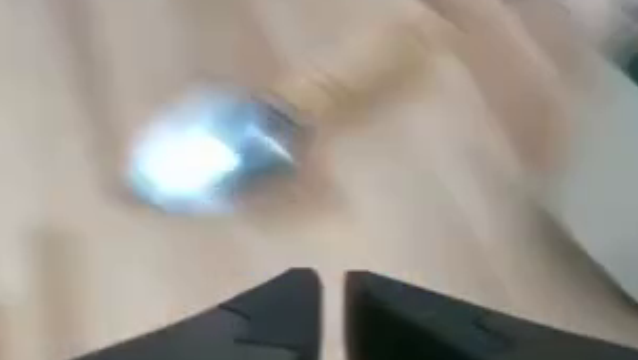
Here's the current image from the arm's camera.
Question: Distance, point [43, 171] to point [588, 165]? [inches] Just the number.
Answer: 9.2

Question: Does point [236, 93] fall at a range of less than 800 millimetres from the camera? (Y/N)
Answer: Y.

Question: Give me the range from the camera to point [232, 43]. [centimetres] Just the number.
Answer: 37.1

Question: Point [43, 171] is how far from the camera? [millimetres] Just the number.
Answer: 309

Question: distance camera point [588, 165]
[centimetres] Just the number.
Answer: 26.9

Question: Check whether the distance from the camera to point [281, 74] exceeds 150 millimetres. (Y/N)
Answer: Y.

